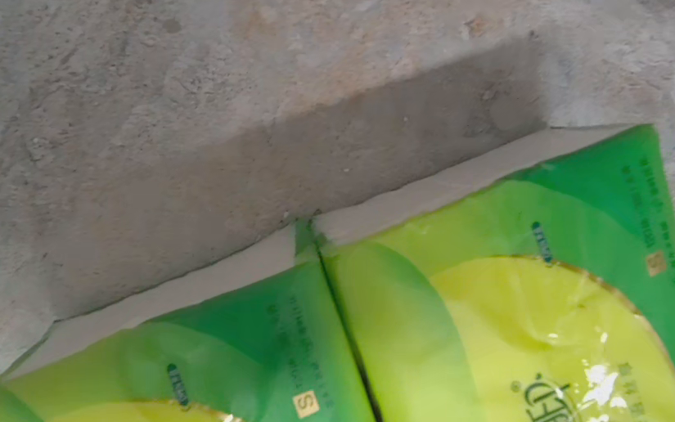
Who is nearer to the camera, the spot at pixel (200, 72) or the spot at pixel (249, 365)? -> the spot at pixel (249, 365)
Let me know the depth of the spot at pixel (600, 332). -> 15.0 cm
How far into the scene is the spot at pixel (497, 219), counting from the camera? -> 14.5 cm
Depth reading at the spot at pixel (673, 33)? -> 21.1 cm
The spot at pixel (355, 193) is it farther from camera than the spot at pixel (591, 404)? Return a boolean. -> true
